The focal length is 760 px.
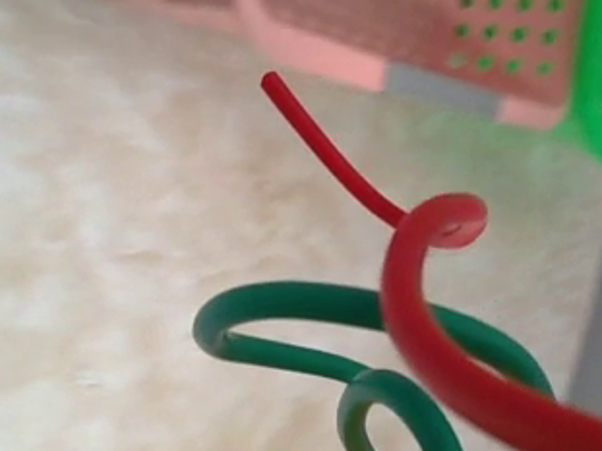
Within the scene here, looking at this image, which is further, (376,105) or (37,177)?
(376,105)

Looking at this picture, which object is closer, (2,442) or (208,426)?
(2,442)

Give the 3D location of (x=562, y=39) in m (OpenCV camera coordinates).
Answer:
(0.120, -0.085, 0.338)

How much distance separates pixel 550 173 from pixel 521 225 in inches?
2.02

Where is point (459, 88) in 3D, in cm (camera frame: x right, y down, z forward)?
(5.8, -5.0, 27.1)

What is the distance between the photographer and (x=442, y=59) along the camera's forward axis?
379 millimetres

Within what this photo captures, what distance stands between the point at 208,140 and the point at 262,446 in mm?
147

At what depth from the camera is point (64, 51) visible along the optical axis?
0.252 m

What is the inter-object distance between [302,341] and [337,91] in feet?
0.388

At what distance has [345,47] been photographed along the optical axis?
22.2 cm

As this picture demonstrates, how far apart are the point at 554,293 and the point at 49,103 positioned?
1.458 feet

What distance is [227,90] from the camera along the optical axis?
0.993 feet

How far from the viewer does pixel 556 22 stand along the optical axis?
0.340 metres

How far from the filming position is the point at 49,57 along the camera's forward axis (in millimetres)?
249

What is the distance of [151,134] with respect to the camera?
0.925 ft

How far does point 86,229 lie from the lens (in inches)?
10.62

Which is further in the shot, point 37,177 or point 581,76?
point 581,76
